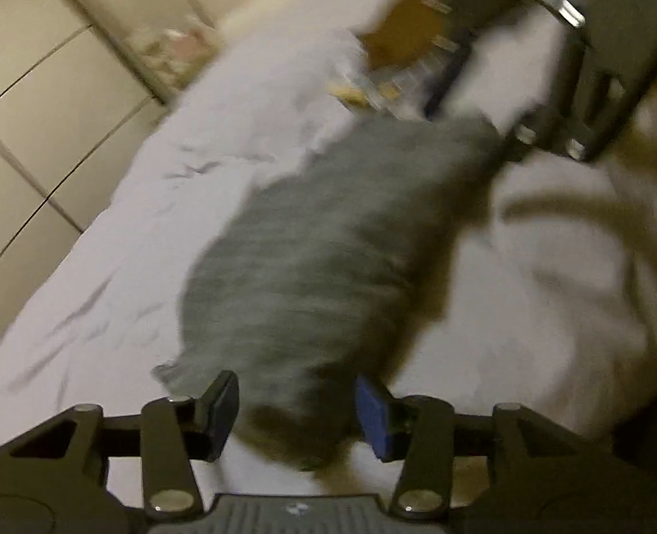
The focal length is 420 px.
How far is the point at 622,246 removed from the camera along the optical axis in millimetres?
168

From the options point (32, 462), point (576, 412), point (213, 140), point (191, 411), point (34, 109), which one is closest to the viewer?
point (32, 462)

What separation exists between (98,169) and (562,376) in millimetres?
2226

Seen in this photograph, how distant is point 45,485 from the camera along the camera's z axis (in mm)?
52

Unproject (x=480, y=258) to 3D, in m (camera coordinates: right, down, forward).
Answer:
(0.076, -0.004, 0.202)

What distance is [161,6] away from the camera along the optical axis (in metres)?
1.643

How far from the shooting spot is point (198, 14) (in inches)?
63.84

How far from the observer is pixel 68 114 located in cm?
175.7

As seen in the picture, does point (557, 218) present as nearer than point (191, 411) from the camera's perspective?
No

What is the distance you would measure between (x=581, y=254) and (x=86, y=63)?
95.07 inches

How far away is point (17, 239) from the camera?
1.601 meters

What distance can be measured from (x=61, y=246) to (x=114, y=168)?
1.626ft

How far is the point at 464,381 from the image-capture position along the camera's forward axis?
6.53 inches

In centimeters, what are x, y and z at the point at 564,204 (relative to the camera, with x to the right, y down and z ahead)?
(12.5, -3.4, 19.7)

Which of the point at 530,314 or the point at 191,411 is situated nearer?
the point at 191,411

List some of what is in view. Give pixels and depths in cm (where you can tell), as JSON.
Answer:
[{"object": "brown garment", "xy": [408, 30], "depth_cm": 46.5}, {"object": "grey knitted garment", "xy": [323, 268]}, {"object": "white bed cover", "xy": [136, 268], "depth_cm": 60.7}]

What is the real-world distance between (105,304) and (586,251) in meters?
0.634

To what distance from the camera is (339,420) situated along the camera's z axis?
0.570 ft
